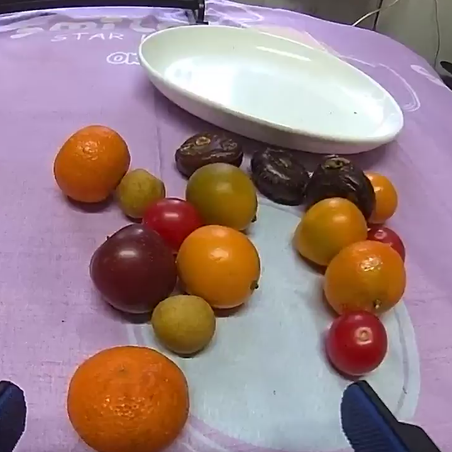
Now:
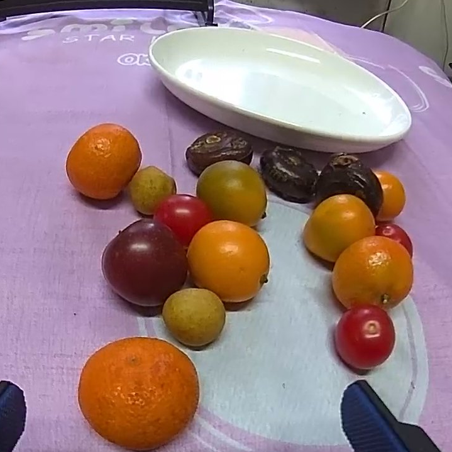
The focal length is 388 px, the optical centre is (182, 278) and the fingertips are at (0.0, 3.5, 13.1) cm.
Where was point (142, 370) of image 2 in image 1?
[131, 381]
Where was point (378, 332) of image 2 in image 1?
[370, 338]
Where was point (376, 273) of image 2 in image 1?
[368, 278]
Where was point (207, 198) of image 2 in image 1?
[197, 202]
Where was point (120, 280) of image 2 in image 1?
[108, 287]
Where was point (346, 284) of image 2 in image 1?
[337, 289]
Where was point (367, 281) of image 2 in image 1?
[359, 286]
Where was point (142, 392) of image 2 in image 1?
[131, 404]
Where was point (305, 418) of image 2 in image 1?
[295, 425]
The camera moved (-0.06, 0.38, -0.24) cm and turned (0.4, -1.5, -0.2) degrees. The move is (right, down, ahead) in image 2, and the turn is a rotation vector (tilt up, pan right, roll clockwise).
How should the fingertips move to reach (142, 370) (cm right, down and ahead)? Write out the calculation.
Same point in image 1: (131, 381)
Lens distortion: too large to triangulate
Depth ≈ 12.7 cm
Right of the camera = (x − centre x) × depth / focal length = (142 − 182) × 12.7 / 388 = -1.3 cm
Down from the camera = (y − centre y) × depth / focal length = (370 − 278) × 12.7 / 388 = 3.0 cm
From the fingertips = (right, down, depth) − fingertips = (-1.3, 3.0, 12.7) − (0.0, 3.5, 13.1) = (-1.3, -0.5, -0.4) cm
Would the fingertips close on that exact spot? yes
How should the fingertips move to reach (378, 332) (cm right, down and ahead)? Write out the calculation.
Same point in image 1: (370, 338)
Lens distortion: noticeable, but triangulation still works here
Corrected for the turn = (370, 338) rotated by (-0.4, 1.5, 0.2) degrees = (383, 342)
Shift in y = 342 − 332 = 10 px
Pixels from centre = 342 − 278 = 64 px
Depth = (focal length × move down − pixels from centre × move ahead) / shift = (388 × 0.38 − 64 × (-0.24)) / 10 = (147.44 − (-15.36)) / 10 = 162.8 / 10 = 16.3 cm
Right of the camera ≈ 9.2 cm
Down from the camera ≈ 2.5 cm
From the fingertips = (right, down, depth) − fingertips = (9.2, 2.5, 16.3) − (0.0, 3.5, 13.1) = (9.2, -1.0, 3.2) cm
Would the fingertips close on that exact spot? no
